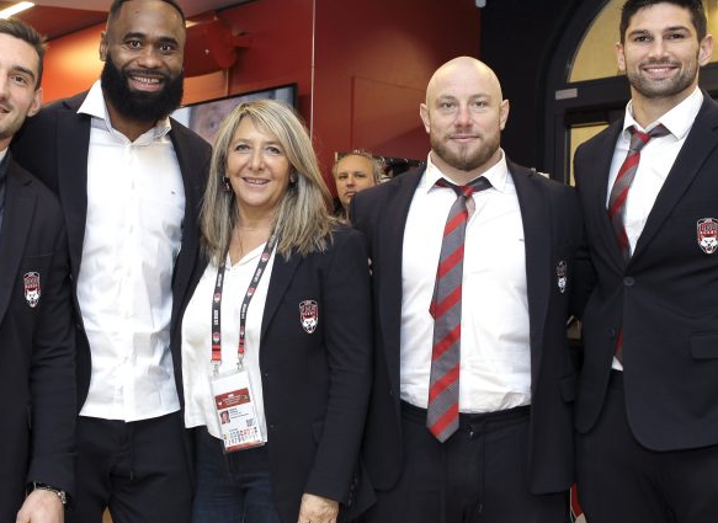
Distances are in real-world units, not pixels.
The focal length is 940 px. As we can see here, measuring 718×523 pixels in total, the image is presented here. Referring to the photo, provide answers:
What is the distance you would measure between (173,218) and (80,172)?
26 centimetres

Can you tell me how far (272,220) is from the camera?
2.37 m

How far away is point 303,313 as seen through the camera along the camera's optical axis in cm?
225

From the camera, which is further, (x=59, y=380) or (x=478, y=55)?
(x=478, y=55)

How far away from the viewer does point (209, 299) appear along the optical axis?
232cm

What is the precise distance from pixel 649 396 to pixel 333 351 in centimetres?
76

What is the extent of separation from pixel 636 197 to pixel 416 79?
4684mm

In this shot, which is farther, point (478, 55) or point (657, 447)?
point (478, 55)

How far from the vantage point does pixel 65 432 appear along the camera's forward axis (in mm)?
2170

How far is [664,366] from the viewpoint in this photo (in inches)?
89.6

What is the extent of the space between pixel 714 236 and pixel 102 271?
4.85 feet

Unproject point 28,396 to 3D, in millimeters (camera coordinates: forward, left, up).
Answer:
(2138, 761, -312)

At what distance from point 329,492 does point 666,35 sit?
4.59 ft

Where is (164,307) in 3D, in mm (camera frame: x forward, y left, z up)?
(2403, 500, -117)

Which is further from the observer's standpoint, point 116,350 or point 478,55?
point 478,55

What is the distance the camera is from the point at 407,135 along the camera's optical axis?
686 centimetres

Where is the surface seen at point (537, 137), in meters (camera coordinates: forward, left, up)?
(6.86, -1.28, 0.89)

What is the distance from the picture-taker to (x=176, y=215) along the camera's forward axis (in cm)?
247

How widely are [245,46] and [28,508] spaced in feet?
16.1

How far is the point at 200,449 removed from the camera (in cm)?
235

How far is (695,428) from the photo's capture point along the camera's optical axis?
7.31ft
